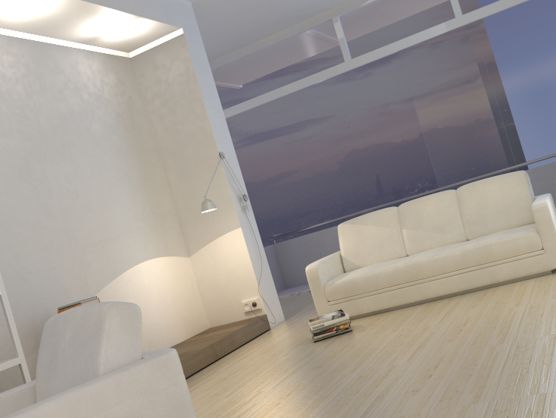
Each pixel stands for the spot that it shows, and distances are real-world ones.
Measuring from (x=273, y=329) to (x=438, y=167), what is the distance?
3268mm

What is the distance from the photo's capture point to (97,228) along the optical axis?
6115mm

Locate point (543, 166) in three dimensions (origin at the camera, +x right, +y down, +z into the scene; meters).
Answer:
(3.24, -0.52, 8.04)

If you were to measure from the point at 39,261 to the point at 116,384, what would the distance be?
312cm

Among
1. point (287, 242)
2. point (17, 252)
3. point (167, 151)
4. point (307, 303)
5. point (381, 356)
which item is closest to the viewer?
point (381, 356)

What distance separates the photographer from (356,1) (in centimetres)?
881

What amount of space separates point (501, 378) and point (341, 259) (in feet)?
11.6

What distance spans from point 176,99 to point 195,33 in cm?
75

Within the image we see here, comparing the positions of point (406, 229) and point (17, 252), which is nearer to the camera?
point (17, 252)

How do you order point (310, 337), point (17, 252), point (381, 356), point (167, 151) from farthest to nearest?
1. point (167, 151)
2. point (310, 337)
3. point (17, 252)
4. point (381, 356)

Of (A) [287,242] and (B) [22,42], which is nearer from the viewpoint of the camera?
(B) [22,42]

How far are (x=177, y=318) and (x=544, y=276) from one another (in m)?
3.52

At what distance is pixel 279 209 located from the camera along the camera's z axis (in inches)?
536

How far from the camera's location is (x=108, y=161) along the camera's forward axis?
6514mm

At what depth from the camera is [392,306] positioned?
18.8ft

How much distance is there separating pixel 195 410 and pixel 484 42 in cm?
601

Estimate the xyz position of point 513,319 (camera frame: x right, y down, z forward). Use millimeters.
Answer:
(1441, 678, 4050)

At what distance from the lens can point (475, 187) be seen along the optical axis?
5.98 m

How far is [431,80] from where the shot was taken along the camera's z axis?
28.0ft

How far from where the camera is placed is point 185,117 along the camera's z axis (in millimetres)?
7090

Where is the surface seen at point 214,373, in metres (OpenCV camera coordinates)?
(-0.50, 1.30, 5.35)

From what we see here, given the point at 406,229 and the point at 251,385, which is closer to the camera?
the point at 251,385

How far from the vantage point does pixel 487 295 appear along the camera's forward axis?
16.7 ft
